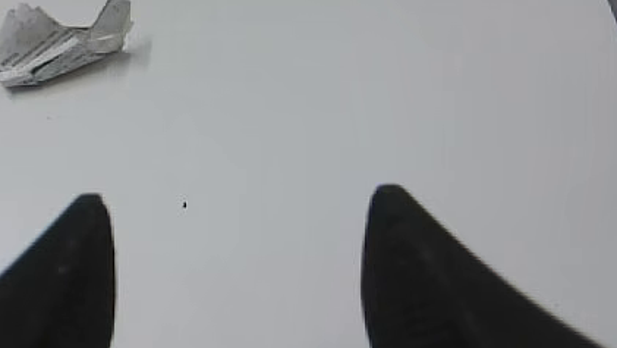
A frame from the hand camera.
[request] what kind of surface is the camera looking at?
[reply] it's a plain, smooth, white or light grey surface, like a tabletop.
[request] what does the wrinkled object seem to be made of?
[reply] paper, maybe newspaper
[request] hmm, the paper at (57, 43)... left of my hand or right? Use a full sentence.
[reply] Compared with the jaws, the paper at (57, 43) is off to the left.
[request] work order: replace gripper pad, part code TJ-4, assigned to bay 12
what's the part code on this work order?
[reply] TJ-4
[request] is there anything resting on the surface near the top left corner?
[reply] yes, a crumpled piece of printed paper is lying on the surface there.
